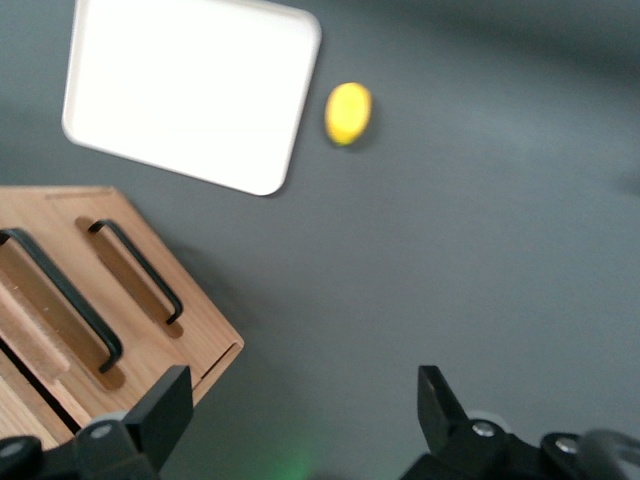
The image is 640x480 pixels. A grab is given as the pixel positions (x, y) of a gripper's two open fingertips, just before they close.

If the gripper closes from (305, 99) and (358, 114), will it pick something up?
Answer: No

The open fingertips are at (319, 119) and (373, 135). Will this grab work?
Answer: Yes

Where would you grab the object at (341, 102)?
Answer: [[323, 116], [375, 116]]

